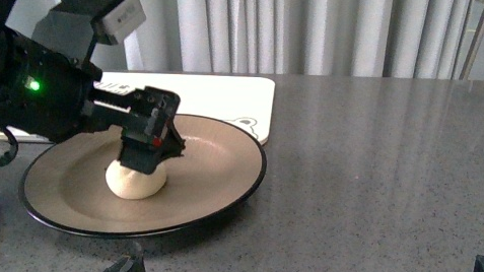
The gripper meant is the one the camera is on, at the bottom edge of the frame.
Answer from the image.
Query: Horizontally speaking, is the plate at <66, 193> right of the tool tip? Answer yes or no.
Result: No.
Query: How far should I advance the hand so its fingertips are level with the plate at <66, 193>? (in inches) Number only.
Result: 9.2
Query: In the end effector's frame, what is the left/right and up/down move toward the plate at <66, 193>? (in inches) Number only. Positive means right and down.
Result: -7.6, 5.1
